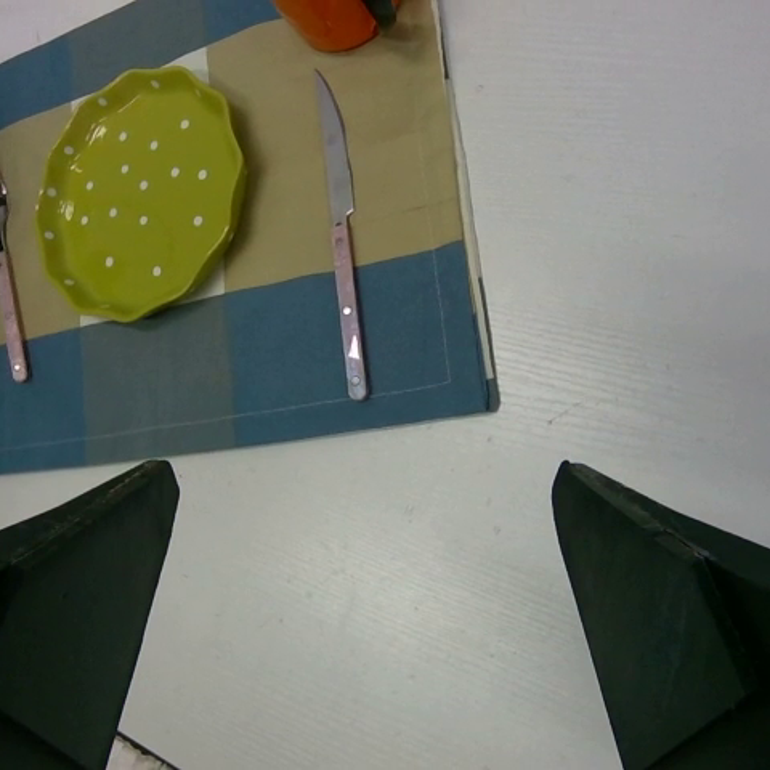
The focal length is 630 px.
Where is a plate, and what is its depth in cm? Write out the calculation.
Location: (140, 193)
Edges: (110, 319), (173, 66)
Size in the image = √((173 − 110)² + (319 − 66)²) = 261 px
Actual size ≈ 19.4 cm
Distance from the camera = focal length × actual size ÷ size in the image = 630 × 19.4 ÷ 261 = 46.8 cm
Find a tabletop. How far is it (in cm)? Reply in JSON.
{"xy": [655, 241], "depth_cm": 34.0}
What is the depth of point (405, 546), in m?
0.375
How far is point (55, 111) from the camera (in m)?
0.534
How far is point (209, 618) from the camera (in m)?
0.422
